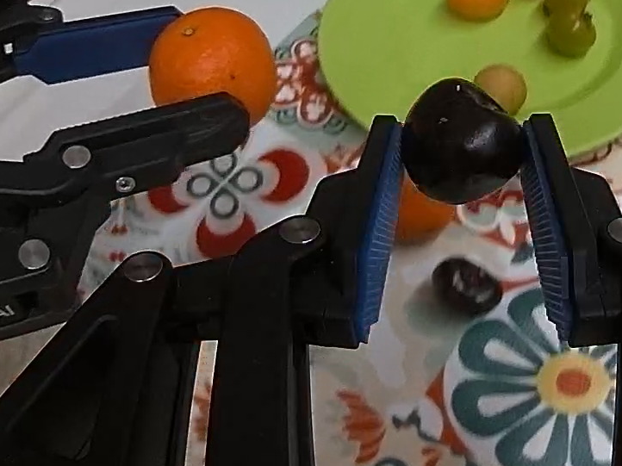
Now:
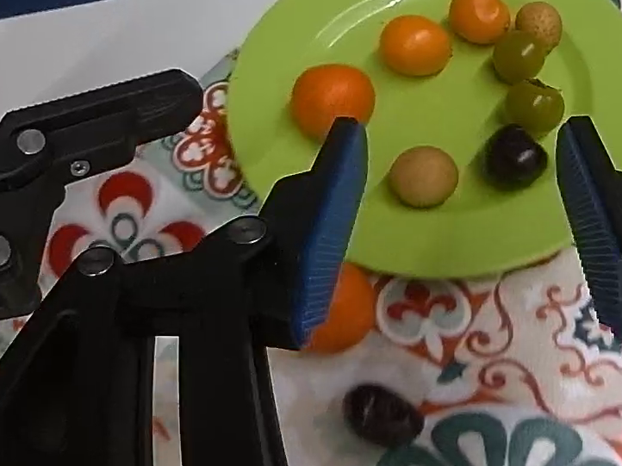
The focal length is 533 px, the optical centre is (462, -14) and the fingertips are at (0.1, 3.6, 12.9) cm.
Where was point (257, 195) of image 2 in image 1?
[351, 120]
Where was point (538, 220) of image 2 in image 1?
[591, 122]
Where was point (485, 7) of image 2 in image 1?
out of view
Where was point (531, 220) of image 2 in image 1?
[585, 121]
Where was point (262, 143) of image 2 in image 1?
[351, 78]
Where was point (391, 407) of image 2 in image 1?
[475, 277]
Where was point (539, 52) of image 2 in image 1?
out of view
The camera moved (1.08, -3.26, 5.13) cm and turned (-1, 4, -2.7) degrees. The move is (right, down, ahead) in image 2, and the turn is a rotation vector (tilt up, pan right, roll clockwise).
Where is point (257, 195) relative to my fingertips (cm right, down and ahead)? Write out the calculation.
Same point in image 1: (351, 120)
Lens distortion: too large to triangulate
Depth by eye ≈ 20.3 cm
Right of the camera ≈ -8.8 cm
Down from the camera ≈ 8.9 cm
Offset = (right, down, depth) − fingertips = (-8.8, 8.9, 20.3) − (0.1, 3.6, 12.9) = (-8.9, 5.3, 7.4) cm
Between the fingers? no
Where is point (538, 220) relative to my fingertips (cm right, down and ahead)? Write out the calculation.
Same point in image 1: (591, 122)
Lens distortion: too large to triangulate
Depth by eye ≈ 20.1 cm
Right of the camera ≈ 3.1 cm
Down from the camera ≈ 9.5 cm
Offset = (right, down, depth) − fingertips = (3.1, 9.5, 20.1) − (0.1, 3.6, 12.9) = (3.0, 5.9, 7.2) cm
Between the fingers? no
